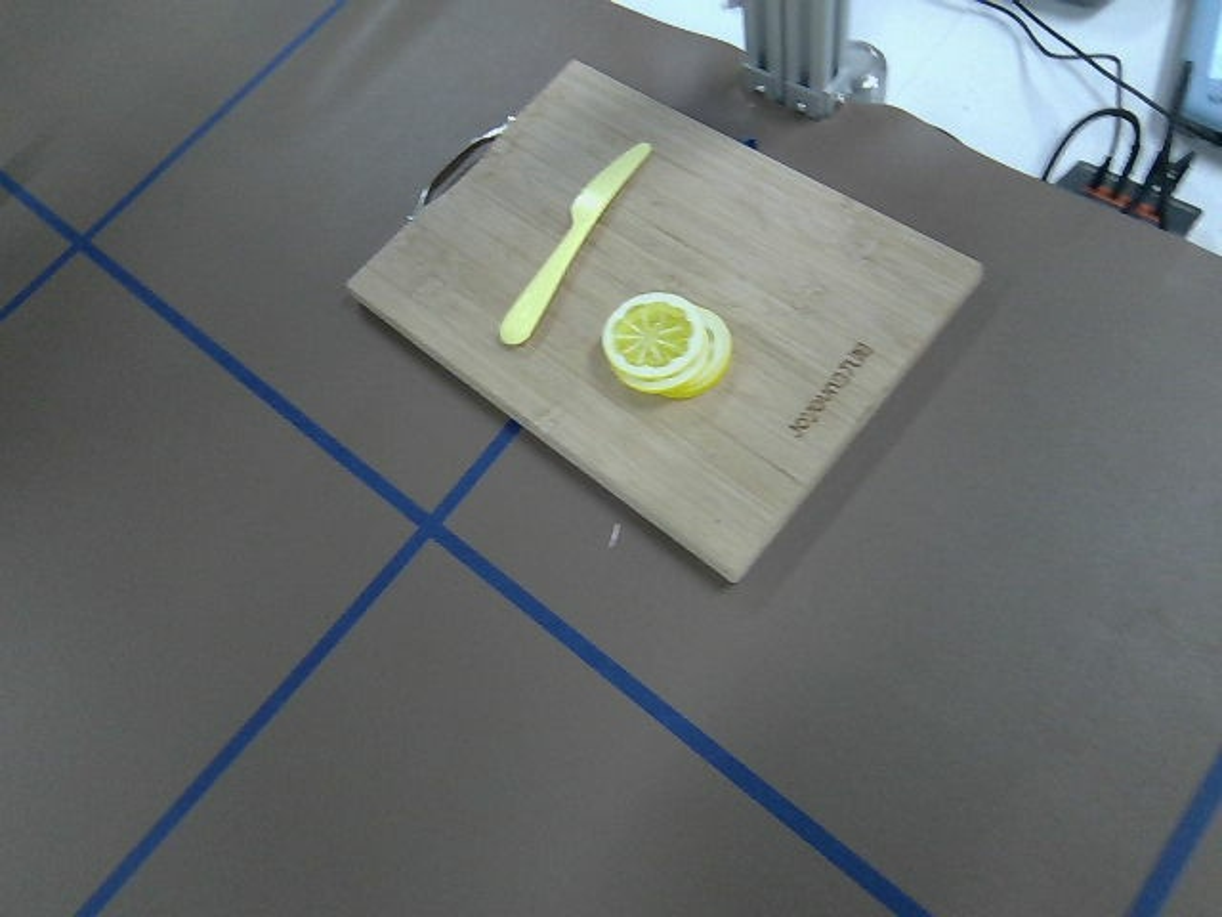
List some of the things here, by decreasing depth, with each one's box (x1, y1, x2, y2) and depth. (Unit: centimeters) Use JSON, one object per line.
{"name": "yellow plastic knife", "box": [500, 143, 651, 346], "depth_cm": 55.0}
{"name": "wooden cutting board", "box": [349, 63, 981, 581], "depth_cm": 52.3}
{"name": "yellow lemon slice", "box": [603, 292, 731, 399], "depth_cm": 51.0}

